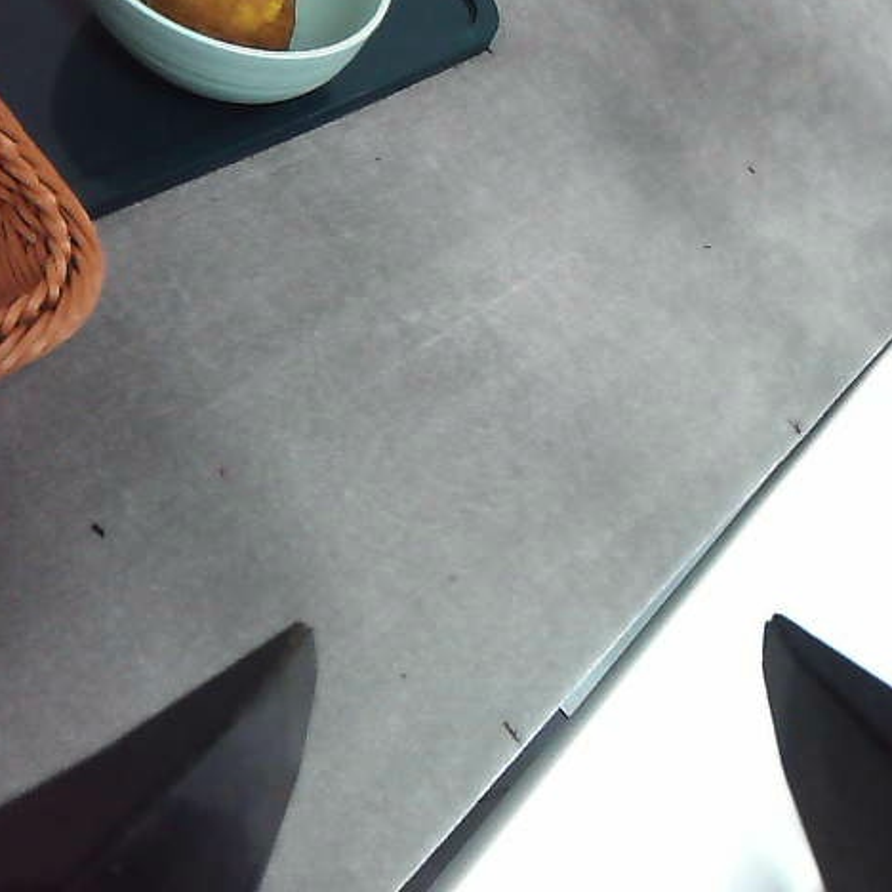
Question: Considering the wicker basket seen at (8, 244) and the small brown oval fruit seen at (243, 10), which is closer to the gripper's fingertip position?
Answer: The wicker basket.

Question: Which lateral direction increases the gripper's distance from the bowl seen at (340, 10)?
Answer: Right.

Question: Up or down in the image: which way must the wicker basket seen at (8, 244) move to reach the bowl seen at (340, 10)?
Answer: Up.

